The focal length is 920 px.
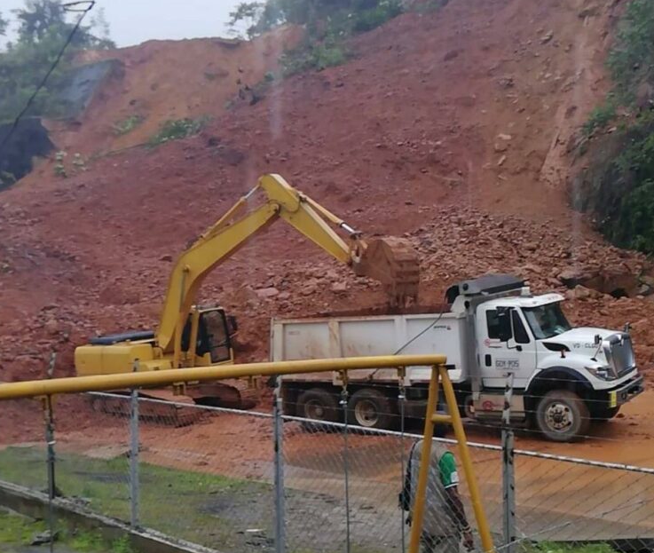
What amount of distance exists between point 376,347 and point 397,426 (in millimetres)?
1490

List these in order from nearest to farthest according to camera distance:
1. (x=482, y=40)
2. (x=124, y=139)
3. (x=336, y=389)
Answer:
(x=336, y=389) < (x=482, y=40) < (x=124, y=139)

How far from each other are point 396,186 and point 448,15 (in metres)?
14.7

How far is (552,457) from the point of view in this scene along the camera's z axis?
635cm

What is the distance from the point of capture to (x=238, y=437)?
13.4m

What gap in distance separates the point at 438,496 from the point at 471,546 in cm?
48

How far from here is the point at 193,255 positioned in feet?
57.3

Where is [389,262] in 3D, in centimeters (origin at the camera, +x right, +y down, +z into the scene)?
(102, -23, 1511)

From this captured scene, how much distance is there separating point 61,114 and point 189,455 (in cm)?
4528

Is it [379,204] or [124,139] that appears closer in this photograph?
[379,204]

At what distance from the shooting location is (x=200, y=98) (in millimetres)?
53867

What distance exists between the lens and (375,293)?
79.2ft

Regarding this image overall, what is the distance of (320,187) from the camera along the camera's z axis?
34659 mm

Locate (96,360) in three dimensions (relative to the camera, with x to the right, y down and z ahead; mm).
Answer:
(-4385, 1602, 17572)

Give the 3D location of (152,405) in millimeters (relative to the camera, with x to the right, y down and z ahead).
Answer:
(-2810, 2068, 14857)

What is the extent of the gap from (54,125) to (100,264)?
2237 cm

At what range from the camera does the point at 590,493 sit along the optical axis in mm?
10390

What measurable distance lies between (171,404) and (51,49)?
49.3m

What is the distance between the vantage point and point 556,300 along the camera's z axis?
14733 mm

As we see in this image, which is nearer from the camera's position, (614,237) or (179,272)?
(179,272)

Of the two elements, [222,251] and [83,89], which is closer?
[222,251]

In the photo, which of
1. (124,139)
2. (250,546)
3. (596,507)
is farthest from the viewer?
(124,139)

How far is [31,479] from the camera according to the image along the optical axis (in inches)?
364
